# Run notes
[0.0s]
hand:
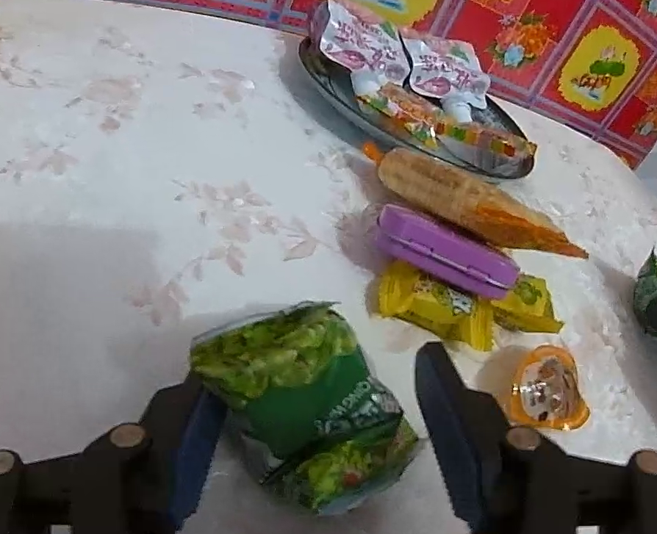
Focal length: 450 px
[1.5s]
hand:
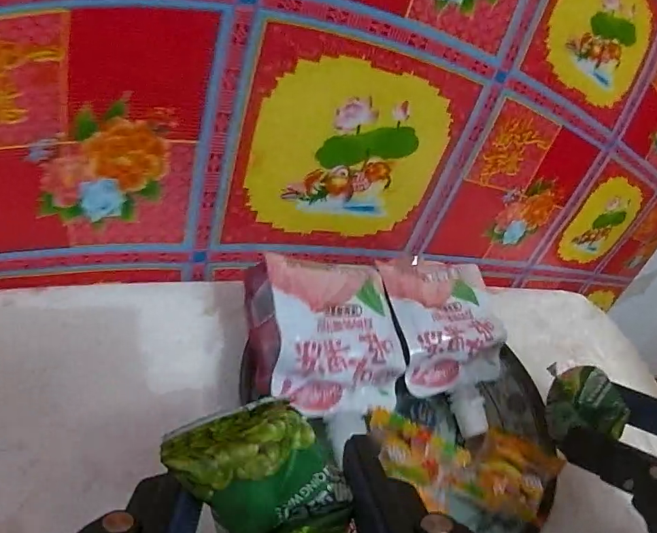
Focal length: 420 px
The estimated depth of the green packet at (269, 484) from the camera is 82 millimetres.
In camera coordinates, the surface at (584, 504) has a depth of 188 millimetres.
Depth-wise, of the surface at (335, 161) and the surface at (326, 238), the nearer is the surface at (335, 161).
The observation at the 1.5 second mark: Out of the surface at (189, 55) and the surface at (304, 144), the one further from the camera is the surface at (304, 144).
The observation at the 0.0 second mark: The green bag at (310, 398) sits 97 millimetres from the camera.
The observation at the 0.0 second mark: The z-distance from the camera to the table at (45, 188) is 142 millimetres.
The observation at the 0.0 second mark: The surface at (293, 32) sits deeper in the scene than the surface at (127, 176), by 178 millimetres.
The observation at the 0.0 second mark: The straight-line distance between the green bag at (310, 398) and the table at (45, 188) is 125 millimetres.
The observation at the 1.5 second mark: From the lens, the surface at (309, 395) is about 160 millimetres away.
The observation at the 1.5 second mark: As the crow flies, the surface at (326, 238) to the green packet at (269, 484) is 188 millimetres.
